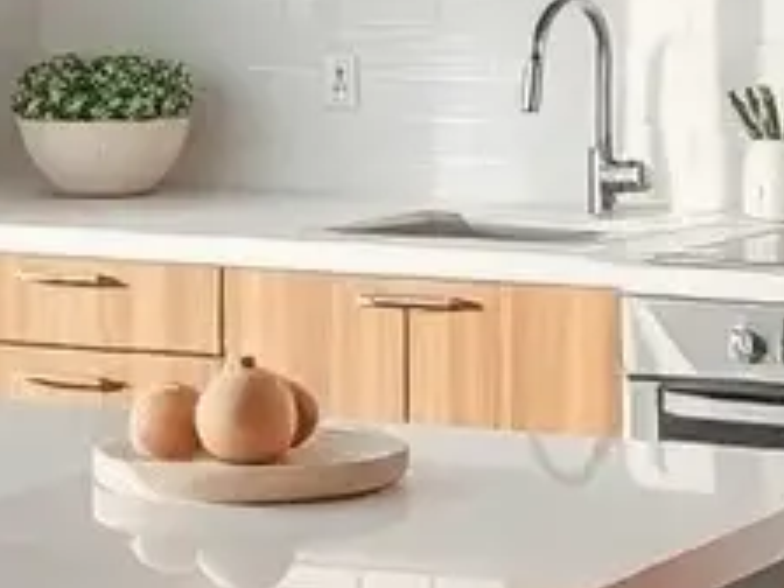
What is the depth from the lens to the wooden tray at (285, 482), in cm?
344.9
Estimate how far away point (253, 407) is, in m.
3.48
